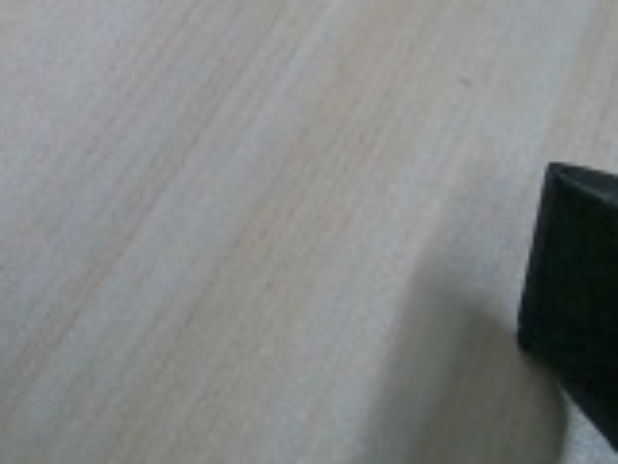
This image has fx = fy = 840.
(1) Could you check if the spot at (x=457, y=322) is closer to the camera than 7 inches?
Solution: yes
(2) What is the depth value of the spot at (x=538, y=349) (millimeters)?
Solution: 111 millimeters.
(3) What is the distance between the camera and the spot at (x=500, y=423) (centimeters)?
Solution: Maybe 11.1 centimeters.
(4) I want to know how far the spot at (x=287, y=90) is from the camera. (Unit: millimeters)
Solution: Close to 123 millimeters.
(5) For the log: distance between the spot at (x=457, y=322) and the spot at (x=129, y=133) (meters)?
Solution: About 0.050 meters, straight-line.
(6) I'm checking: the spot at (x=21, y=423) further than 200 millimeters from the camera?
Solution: no
